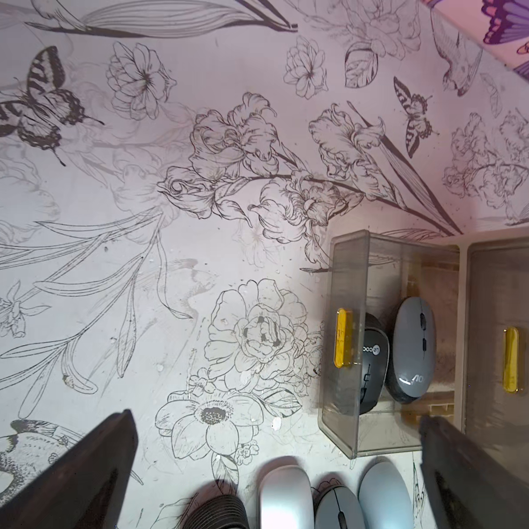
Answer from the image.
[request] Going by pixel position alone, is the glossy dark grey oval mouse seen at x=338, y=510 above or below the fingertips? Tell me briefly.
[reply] The glossy dark grey oval mouse seen at x=338, y=510 appears below the fingertips in the frame.
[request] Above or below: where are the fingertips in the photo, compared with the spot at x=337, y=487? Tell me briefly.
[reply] In the photo, the fingertips are above the spot at x=337, y=487.
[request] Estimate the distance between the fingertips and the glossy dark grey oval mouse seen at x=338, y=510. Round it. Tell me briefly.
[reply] That's about 29cm.
